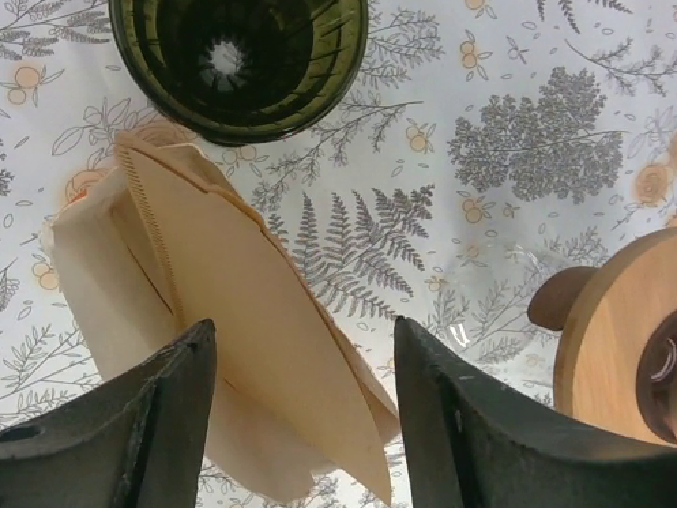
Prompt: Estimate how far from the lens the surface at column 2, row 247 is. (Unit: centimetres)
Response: I'd estimate 27.2 cm.

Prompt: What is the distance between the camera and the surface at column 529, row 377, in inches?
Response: Close to 14.8 in.

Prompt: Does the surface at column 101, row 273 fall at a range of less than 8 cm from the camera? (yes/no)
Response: no

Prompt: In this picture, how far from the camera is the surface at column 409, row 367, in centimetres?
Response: 12.8 cm from the camera.

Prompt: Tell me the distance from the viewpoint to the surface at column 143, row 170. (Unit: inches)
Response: It's roughly 6.6 in from the lens.

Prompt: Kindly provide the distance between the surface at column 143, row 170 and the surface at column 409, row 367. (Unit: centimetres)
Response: Estimated: 10.4 cm.

